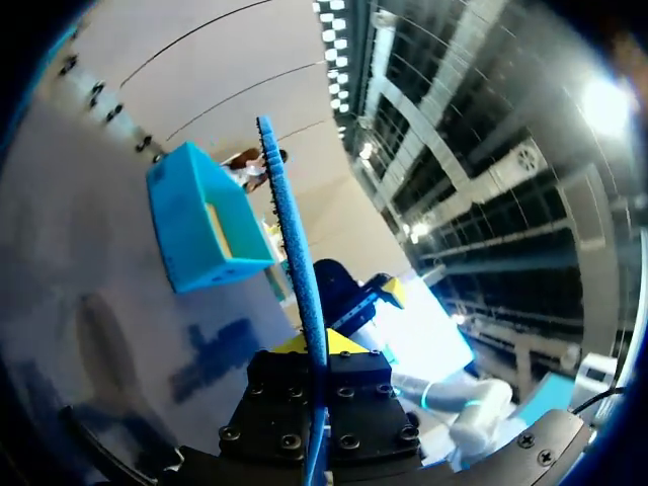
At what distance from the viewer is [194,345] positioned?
0.323 meters

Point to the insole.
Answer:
(293, 244)

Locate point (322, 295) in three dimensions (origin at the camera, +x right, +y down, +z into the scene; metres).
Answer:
(0.000, 0.065, 0.292)

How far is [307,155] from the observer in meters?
2.440

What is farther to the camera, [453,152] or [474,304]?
[474,304]

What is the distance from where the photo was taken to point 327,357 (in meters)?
0.071

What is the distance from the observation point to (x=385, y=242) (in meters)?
2.414

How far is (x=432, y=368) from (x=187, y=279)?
6.230 ft

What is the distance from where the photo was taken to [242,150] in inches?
81.35

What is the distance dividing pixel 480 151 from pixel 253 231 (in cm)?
429.3

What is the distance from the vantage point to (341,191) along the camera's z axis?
270.8cm

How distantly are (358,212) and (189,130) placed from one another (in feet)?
6.934

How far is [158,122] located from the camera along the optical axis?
47.83 inches

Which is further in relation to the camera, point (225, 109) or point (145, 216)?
point (225, 109)

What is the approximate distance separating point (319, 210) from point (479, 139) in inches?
131.15

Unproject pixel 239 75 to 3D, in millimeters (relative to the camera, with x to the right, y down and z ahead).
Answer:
(-694, -1448, 1256)

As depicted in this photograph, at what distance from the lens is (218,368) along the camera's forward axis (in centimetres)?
34.8

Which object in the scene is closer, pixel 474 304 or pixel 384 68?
pixel 384 68
